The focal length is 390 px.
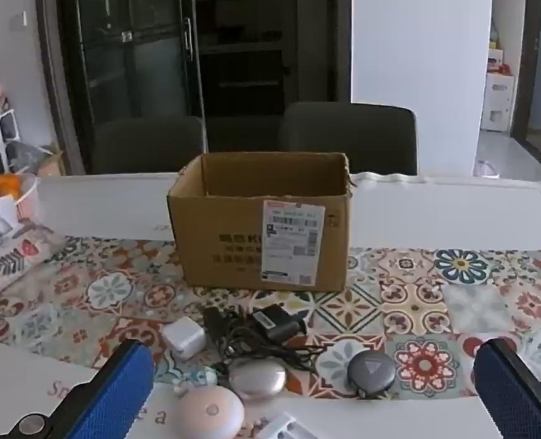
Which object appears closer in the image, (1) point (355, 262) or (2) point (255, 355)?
(2) point (255, 355)

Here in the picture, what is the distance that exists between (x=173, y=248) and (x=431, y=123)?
135.5cm

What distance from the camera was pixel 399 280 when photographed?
54.3 centimetres

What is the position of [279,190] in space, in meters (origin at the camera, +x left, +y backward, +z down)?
(-0.014, -0.616, -0.047)

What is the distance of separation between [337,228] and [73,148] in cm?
199.8

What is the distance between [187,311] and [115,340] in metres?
0.11

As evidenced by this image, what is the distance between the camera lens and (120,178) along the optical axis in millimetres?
957

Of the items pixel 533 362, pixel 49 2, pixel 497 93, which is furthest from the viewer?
pixel 497 93

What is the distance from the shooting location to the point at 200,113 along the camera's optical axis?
1845mm

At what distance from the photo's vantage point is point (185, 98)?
6.042 ft

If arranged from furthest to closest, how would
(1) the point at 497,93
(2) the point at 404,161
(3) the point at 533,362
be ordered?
(1) the point at 497,93 → (2) the point at 404,161 → (3) the point at 533,362

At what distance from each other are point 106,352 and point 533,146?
3785 mm

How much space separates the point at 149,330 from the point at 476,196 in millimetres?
689

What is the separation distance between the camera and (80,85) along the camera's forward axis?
6.078 ft

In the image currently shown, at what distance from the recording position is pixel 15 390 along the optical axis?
1.309ft

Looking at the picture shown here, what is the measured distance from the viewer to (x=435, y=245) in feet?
2.01

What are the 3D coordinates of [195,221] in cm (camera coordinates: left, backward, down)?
(9.7, -49.8, 0.2)

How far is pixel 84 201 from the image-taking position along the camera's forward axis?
864 mm

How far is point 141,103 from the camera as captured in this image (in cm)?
190.2

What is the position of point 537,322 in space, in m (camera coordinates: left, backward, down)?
(-0.366, -0.428, 0.143)

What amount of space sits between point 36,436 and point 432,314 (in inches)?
19.70

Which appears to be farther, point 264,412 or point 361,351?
point 361,351
